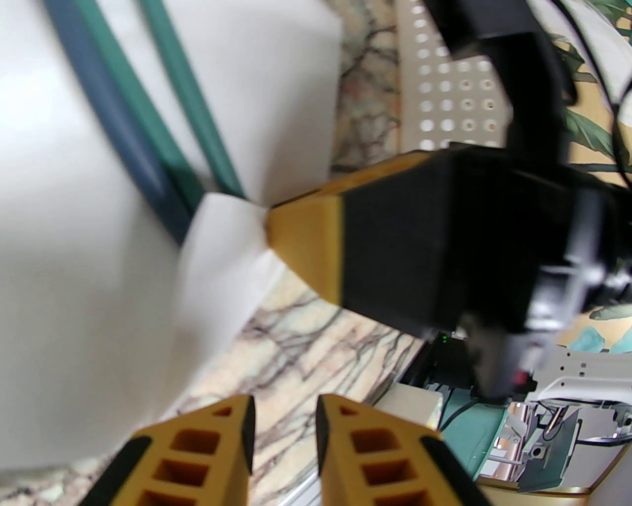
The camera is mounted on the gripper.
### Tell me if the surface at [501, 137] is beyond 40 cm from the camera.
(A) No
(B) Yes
A

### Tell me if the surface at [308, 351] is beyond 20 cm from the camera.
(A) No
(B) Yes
A

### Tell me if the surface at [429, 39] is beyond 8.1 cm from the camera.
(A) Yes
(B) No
A

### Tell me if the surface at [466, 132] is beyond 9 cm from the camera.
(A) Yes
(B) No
A

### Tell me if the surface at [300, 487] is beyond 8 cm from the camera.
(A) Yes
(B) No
A

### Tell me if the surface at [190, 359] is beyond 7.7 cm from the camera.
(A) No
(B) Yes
B

